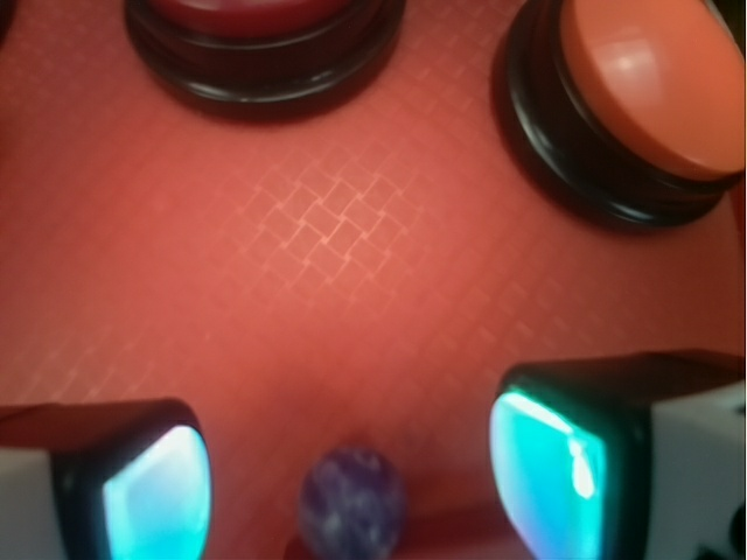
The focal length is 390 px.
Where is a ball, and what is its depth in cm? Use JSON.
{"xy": [351, 502], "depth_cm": 8.3}
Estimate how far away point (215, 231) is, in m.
0.11
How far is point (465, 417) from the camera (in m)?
0.11
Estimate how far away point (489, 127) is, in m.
0.12
